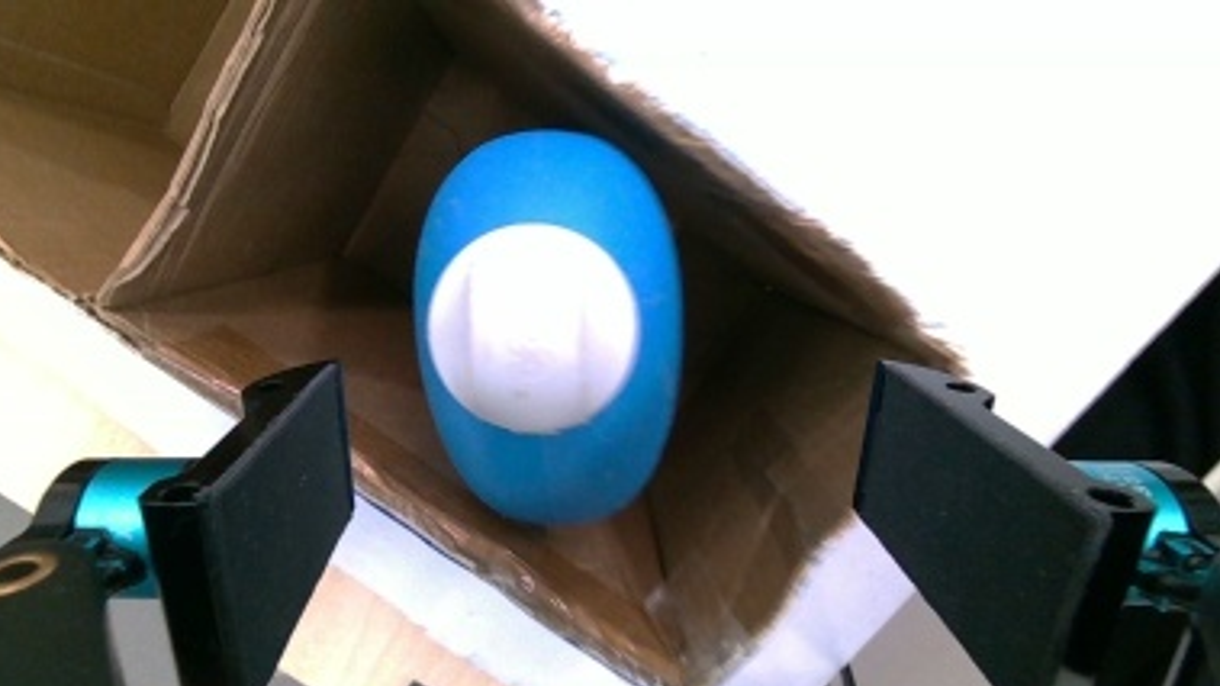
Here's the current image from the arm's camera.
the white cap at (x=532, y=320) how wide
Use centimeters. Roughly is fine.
3 cm
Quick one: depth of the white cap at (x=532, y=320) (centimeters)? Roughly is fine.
10 cm
